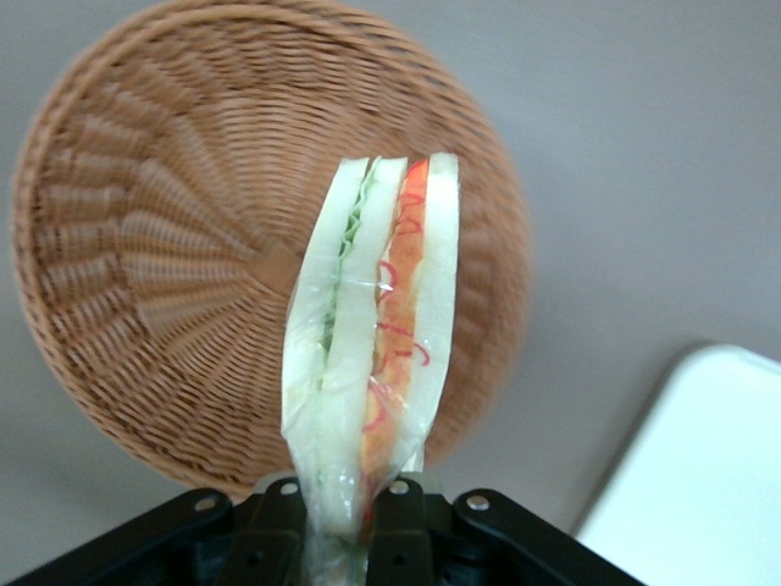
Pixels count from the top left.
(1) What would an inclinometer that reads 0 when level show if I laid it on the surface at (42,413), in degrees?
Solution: About 0 degrees.
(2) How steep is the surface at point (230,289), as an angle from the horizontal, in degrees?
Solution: About 1 degree.
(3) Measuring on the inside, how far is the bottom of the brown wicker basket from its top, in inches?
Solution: About 1.9 in.
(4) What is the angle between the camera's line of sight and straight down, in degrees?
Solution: About 13 degrees.
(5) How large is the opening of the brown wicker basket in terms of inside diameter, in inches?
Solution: About 10.5 in.
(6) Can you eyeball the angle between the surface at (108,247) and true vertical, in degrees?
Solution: About 34 degrees.
